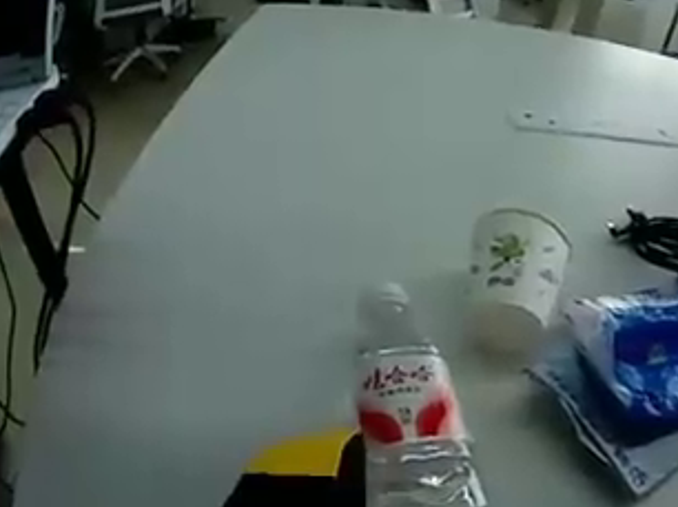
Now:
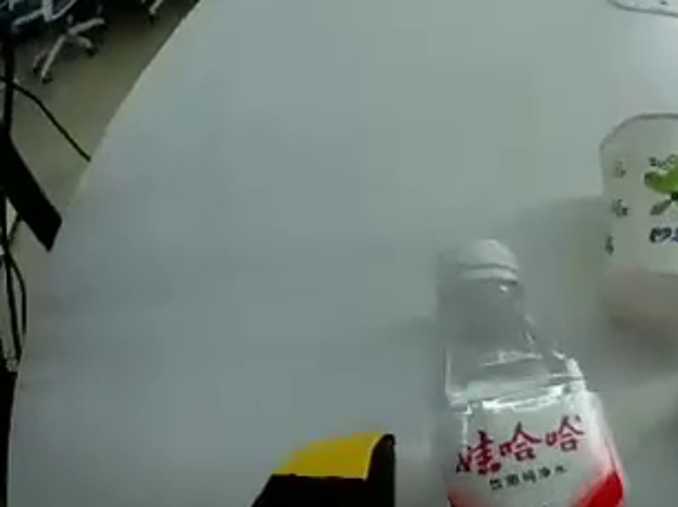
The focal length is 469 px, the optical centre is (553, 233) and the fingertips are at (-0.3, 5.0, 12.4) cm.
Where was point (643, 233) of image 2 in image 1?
[484, 281]
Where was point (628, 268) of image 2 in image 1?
[474, 303]
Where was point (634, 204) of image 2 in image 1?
[482, 265]
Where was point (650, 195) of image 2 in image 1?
[492, 259]
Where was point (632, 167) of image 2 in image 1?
[484, 243]
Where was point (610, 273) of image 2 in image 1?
[467, 309]
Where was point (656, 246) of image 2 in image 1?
[491, 289]
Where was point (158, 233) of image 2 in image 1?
[160, 271]
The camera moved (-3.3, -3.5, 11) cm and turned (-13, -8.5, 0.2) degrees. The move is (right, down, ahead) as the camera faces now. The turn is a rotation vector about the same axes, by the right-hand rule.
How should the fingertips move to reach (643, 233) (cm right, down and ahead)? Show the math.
In image 1: (484, 281)
Lens distortion: small
With the camera's turn undone = (484, 281) rotated by (13, 8.5, -0.2) degrees = (554, 174)
Disparity in x = 554 − 643 = -89 px
Pixels from centre = 554 − 553 = 1 px
Depth = (focal length × move right − pixels from centre × move ahead) ÷ disparity = (469 × (-3.3) − 1 × 11) ÷ (-89) = (-1547.7 − 11) ÷ (-89) = -1558.7 ÷ (-89) = 17.5 cm
Right of the camera = (x − centre x) × depth ÷ focal length = (643 − 553) × 17.5 ÷ 469 = 3.4 cm
Down from the camera = (y − centre y) × depth ÷ focal length = (233 − 233) × 17.5 ÷ 469 = 0.0 cm
From the fingertips = (right, down, depth) − fingertips = (3.4, 0.0, 17.5) − (-0.3, 5.0, 12.4) = (3.7, -5.0, 5.1) cm
If I closed now, would that point be between the fingertips? no
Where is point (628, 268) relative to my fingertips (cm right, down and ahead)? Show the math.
In image 1: (474, 303)
Lens distortion: small
With the camera's turn undone = (474, 303) rotated by (13, 8.5, -0.2) degrees = (545, 196)
Disparity in x = 545 − 628 = -83 px
Pixels from centre = 545 − 553 = -8 px
Depth = (focal length × move right − pixels from centre × move ahead) ÷ disparity = (469 × (-3.3) − (-8) × 11) ÷ (-83) = (-1547.7 − (-88)) ÷ (-83) = -1459.7 ÷ (-83) = 17.6 cm
Right of the camera = (x − centre x) × depth ÷ focal length = (628 − 553) × 17.6 ÷ 469 = 2.8 cm
Down from the camera = (y − centre y) × depth ÷ focal length = (268 − 233) × 17.6 ÷ 469 = 1.3 cm
From the fingertips = (right, down, depth) − fingertips = (2.8, 1.3, 17.6) − (-0.3, 5.0, 12.4) = (3.1, -3.7, 5.2) cm
If I closed now, would that point be between the fingertips? no
